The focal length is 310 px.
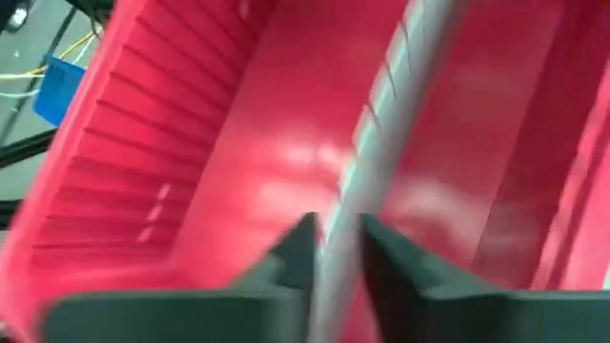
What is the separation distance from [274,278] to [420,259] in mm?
33

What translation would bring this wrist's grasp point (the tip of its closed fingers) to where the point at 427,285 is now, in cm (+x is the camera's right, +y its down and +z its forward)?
(1.2, 0.3, -5.0)

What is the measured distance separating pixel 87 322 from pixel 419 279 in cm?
5.5

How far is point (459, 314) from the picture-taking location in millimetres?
46

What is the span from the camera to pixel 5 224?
42.2 centimetres

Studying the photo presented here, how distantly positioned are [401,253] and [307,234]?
0.026m

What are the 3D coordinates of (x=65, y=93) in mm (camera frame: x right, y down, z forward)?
(-829, -267, 1040)

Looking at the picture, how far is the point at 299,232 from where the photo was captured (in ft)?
0.283

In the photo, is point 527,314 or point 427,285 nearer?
point 527,314

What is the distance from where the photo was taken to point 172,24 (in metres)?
0.142

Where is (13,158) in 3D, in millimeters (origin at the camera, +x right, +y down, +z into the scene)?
(-395, -18, 409)

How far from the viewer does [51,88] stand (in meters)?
1.044

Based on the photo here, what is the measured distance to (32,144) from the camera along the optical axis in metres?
0.420

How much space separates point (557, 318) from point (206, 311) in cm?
4.0

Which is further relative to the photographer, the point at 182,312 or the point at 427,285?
the point at 427,285

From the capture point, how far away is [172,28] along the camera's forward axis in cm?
14.2

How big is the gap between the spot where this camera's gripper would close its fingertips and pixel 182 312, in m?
0.078

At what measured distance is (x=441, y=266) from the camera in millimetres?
67

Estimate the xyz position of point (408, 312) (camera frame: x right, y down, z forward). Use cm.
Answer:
(2.1, 2.9, 6.4)

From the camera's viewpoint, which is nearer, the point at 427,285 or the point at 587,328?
the point at 587,328

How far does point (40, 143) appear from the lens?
0.425 m

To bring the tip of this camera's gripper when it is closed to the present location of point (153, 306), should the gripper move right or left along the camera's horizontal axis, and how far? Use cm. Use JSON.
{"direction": "left", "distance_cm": 2.8}
